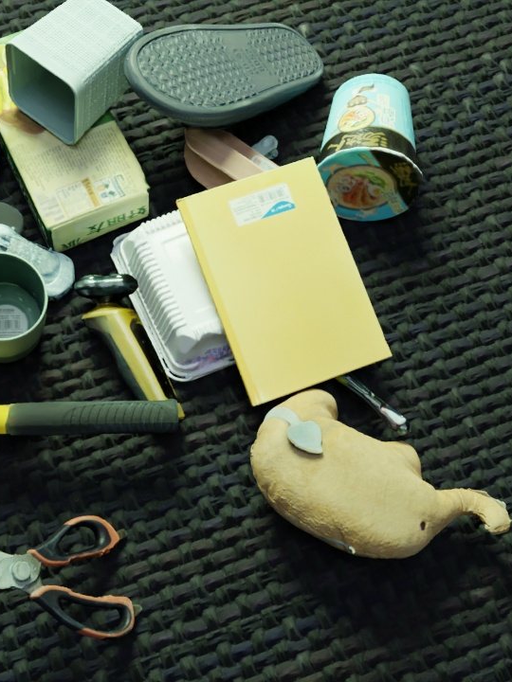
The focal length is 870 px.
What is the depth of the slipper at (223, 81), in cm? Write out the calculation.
Opposite edges: (125, 76), (323, 71)
Physical size across the line of sight ≈ 20.6 cm
Size in the image = √((323 - 125)² + (76 - 71)²) = 198 px
Depth = focal length × physical size / size in the image = 870 × 20.6 / 198 = 90.5 cm
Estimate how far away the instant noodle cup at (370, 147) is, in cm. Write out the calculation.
Opposite edges: (370, 73), (370, 221)
Physical size across the line of sight ≈ 15.1 cm
Size in the image = 221 - 73 = 148 px
Depth = focal length × physical size / size in the image = 870 × 15.1 / 148 = 88.8 cm
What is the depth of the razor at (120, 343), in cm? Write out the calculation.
Opposite edges: (101, 275), (142, 400)
Physical size across the line of sight ≈ 12.6 cm
Size in the image = √((142 - 101)² + (400 - 275)²) = 132 px
Depth = focal length × physical size / size in the image = 870 × 12.6 / 132 = 83.0 cm
